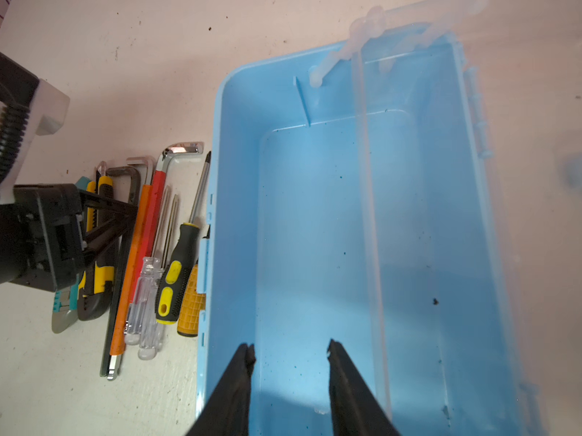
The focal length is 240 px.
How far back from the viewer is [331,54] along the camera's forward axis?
0.164 metres

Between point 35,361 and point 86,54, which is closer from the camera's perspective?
point 35,361

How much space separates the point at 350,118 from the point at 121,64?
31.8 centimetres

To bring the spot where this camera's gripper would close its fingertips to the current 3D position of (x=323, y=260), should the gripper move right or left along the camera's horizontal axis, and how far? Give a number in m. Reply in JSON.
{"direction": "right", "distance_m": 0.030}

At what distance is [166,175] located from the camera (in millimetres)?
266

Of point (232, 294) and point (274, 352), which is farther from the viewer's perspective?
point (274, 352)

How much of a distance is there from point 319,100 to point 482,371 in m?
0.200

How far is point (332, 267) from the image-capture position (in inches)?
7.86

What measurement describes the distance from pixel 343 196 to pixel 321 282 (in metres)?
0.070

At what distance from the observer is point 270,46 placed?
0.265 metres

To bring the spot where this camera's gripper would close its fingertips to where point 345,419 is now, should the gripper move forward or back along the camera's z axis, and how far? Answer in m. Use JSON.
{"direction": "back", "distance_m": 0.024}

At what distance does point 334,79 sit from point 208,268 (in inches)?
6.09

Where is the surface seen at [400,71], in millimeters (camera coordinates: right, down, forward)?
(77, -96, 172)

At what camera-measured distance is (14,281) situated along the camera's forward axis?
0.174 metres

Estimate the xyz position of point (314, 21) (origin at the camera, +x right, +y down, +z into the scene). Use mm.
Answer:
(25, -193, 256)

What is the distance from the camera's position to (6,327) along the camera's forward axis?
0.280 metres

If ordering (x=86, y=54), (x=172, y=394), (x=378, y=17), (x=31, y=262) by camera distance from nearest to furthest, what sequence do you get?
(x=378, y=17) < (x=31, y=262) < (x=172, y=394) < (x=86, y=54)

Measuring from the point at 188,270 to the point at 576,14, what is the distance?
0.370 meters

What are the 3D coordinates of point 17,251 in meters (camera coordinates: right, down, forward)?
(-0.183, 0.021, 0.158)

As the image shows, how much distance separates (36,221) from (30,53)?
0.429m

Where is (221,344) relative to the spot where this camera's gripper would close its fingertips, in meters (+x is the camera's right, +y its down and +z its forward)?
(-0.040, 0.023, 0.056)

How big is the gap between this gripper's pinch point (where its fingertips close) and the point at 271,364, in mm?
119

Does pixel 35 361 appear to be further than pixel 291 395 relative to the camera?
Yes

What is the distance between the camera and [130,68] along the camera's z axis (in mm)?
316

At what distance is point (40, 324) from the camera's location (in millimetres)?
268

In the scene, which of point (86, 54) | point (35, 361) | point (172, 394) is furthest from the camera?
point (86, 54)

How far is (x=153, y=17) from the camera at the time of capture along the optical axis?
32.5 cm
